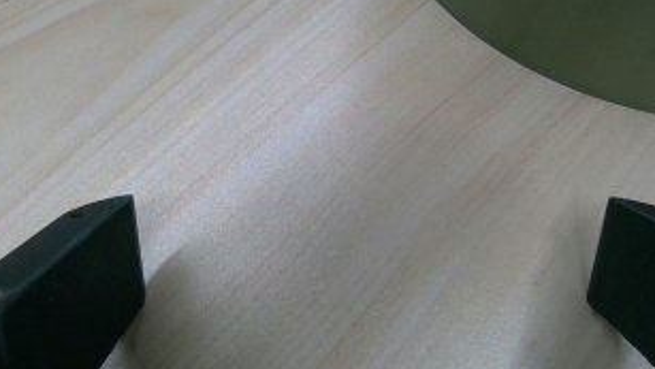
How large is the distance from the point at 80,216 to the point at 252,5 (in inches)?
3.37

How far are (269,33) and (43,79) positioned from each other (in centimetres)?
6.2

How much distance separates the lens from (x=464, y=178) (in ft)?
0.364

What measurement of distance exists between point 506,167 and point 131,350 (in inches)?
3.67

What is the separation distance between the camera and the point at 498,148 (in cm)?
11.5

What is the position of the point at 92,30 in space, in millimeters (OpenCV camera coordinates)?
(-67, -44, 131)

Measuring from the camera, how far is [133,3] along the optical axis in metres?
0.136

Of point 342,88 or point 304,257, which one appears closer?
point 304,257

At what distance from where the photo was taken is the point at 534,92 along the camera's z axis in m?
0.122

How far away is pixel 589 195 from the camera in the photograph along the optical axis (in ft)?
0.358

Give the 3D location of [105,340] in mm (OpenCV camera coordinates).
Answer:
(-35, 25, 73)

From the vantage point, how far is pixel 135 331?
95mm

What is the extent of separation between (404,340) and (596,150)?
68 millimetres

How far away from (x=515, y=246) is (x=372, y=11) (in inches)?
3.03

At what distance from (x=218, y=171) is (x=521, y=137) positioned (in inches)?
2.97

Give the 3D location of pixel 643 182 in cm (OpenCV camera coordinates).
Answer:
(7.6, -0.1, 11.1)

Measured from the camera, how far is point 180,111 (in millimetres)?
119

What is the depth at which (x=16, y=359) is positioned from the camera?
0.055 meters

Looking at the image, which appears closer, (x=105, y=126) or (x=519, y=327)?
(x=519, y=327)

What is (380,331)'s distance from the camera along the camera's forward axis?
95 mm
